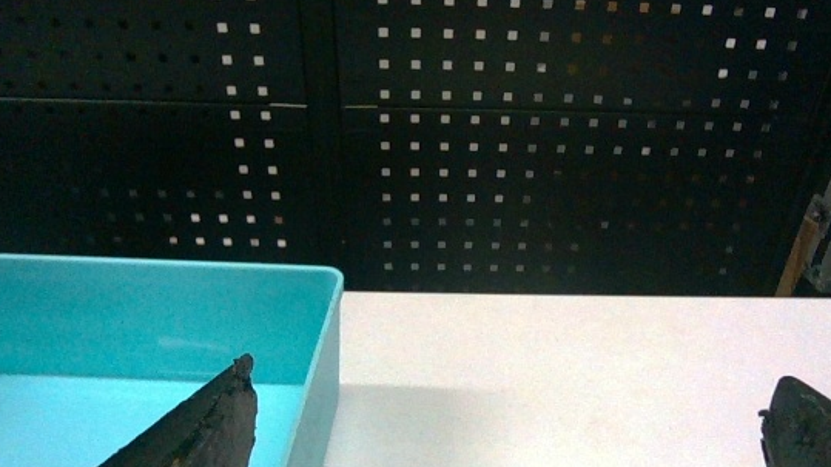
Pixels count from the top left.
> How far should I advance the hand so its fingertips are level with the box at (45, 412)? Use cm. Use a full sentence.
The approach-axis offset between the TCP and the box at (45, 412) is 22.1 cm.
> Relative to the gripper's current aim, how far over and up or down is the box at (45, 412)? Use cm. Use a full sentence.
The horizontal and vertical correction to target the box at (45, 412) is 28.9 cm to the left and 23.5 cm down.
